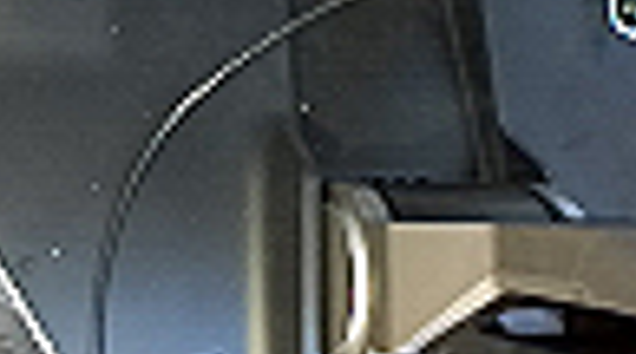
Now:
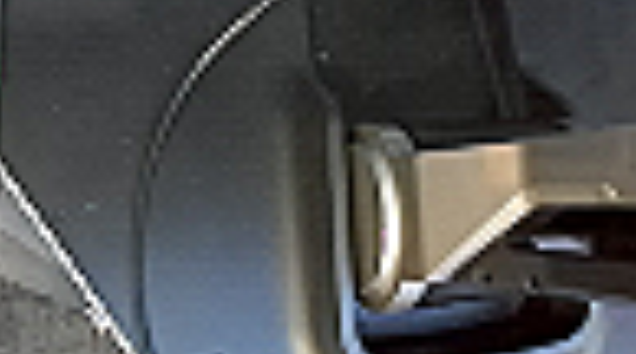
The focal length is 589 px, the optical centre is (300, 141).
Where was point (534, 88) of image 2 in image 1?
[514, 148]
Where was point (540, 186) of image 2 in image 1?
[511, 274]
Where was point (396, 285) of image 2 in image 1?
[363, 352]
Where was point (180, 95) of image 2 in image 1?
[154, 142]
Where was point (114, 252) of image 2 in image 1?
[76, 305]
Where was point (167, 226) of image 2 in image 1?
[132, 277]
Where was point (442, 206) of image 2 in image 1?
[413, 281]
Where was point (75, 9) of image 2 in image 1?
[53, 49]
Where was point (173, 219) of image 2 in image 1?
[139, 271]
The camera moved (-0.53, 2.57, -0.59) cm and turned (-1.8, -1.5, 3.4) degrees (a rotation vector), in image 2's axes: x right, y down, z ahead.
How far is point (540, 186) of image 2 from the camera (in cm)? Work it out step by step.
In image 1: (511, 274)
Lens distortion: small
Without the rotation = (511, 274) rotated by (1.8, 1.5, -3.4) degrees = (534, 243)
Parallax in y = 243 - 186 = 57 px
Pixels from centre = 243 - 141 = 102 px
Depth = (focal length * move down - pixels from centre * move ahead) / parallax = (589 * 2.57 - 102 * (-0.59)) / 57 = (1513.73 - (-60.18)) / 57 = 1573.91 / 57 = 27.6 cm
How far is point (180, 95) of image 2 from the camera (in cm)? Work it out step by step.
In image 1: (154, 142)
Lens distortion: small
Without the rotation = (154, 142) rotated by (1.8, 1.5, -3.4) degrees = (170, 132)
Parallax in y = 132 - 95 = 37 px
Pixels from centre = 132 - 141 = -9 px
Depth = (focal length * move down - pixels from centre * move ahead) / parallax = (589 * 2.57 - (-9) * (-0.59)) / 37 = (1513.73 - 5.31) / 37 = 1508.42 / 37 = 40.8 cm
